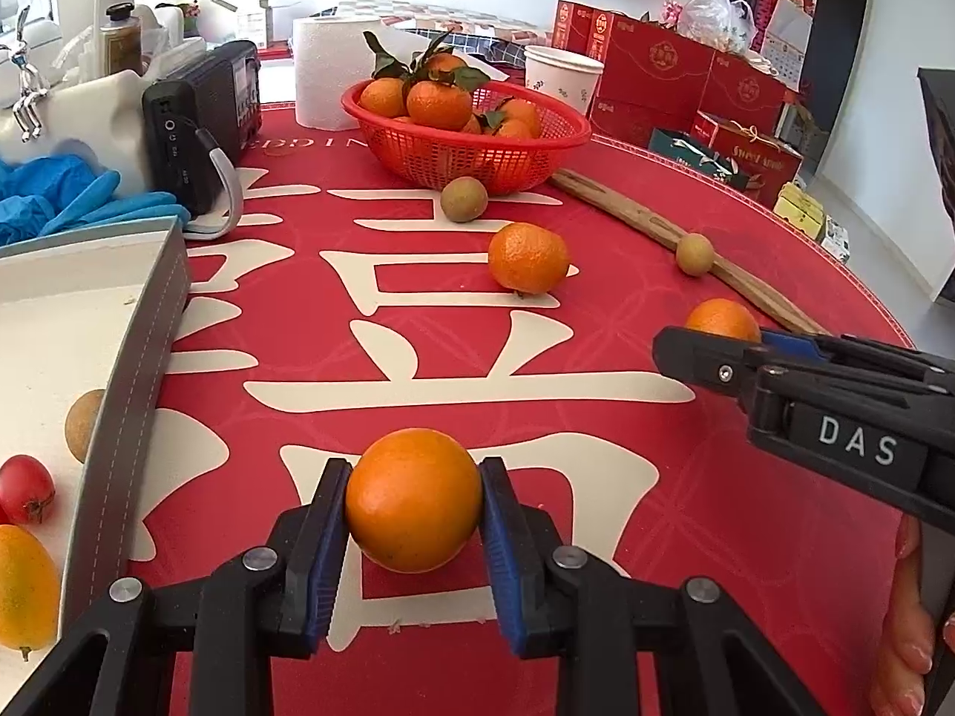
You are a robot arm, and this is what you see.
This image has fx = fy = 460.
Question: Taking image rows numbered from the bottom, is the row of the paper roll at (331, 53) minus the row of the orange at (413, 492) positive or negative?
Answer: Positive

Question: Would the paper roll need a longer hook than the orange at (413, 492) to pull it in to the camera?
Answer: Yes

